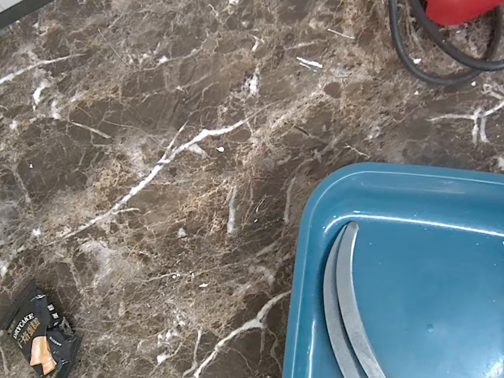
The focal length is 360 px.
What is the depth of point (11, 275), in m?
0.337
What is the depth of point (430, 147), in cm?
34.0
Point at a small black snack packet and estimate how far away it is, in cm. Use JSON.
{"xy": [34, 322], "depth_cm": 30.7}
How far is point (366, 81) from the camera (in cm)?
35.2
